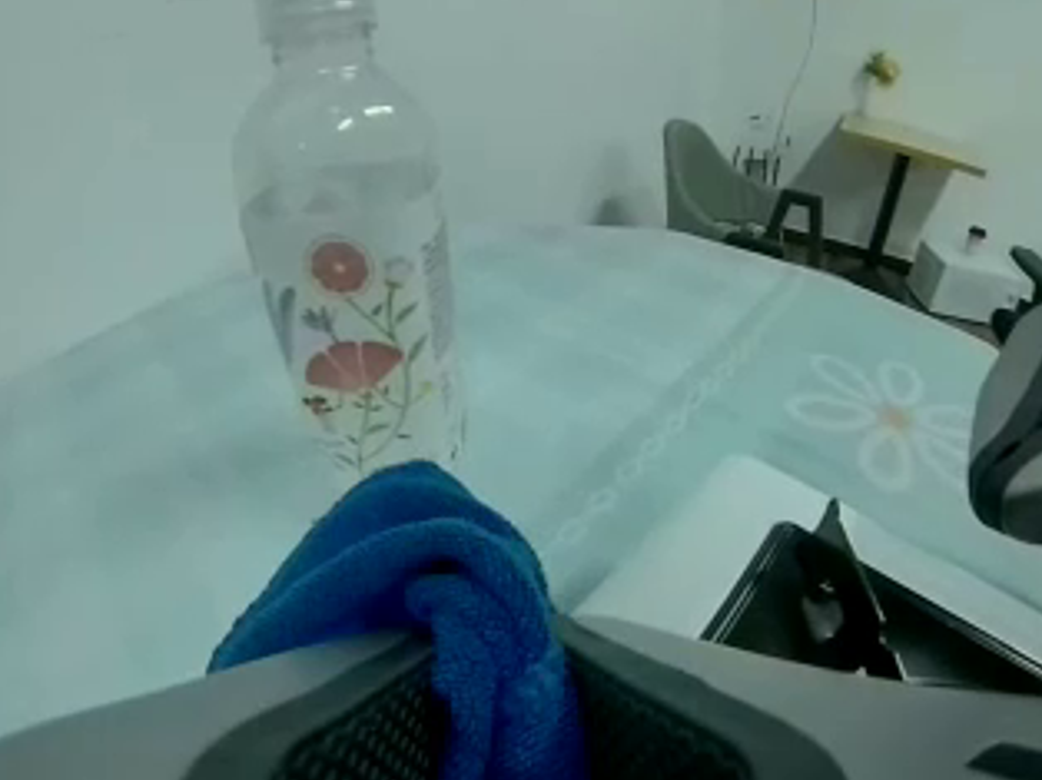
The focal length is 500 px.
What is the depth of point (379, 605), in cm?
10.0
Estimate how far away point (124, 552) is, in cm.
23.4
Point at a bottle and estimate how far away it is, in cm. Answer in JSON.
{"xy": [333, 154], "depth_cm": 14.7}
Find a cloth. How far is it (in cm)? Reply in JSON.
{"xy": [406, 555], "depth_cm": 10.1}
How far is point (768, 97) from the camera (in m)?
1.959
